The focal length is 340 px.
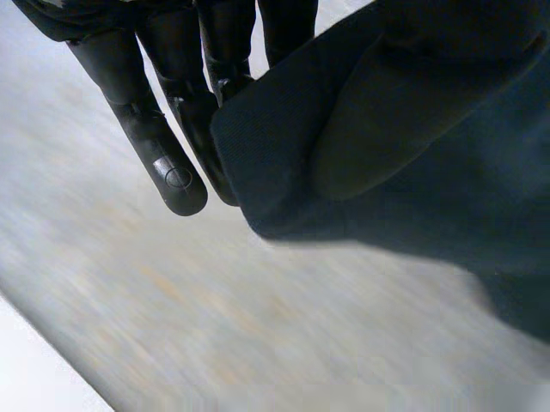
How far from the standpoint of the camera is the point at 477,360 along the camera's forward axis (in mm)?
514

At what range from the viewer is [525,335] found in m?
0.51

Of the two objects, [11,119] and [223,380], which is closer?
[223,380]

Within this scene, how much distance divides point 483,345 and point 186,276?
501 mm

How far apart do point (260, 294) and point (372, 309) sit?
0.19m

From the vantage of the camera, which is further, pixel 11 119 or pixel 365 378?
pixel 11 119

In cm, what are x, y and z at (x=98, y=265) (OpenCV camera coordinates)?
(-34.3, 11.0, 64.9)

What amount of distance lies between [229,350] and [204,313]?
3.03 inches

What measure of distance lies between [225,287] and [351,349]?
0.774 feet

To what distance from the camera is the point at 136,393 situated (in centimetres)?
59.3

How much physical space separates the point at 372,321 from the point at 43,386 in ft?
1.89

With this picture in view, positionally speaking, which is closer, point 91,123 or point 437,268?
point 437,268

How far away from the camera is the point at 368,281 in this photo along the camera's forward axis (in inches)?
22.14

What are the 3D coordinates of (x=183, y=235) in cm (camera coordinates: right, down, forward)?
(-17.3, 5.0, 63.2)

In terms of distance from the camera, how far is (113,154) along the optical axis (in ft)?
2.25

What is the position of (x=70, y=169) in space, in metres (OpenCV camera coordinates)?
(-0.425, -0.082, 0.694)

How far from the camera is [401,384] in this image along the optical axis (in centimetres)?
52.5

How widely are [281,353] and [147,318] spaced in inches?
9.97

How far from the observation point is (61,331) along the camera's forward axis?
638 millimetres

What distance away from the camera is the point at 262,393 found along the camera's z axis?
0.56 m

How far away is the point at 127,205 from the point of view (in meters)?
0.66
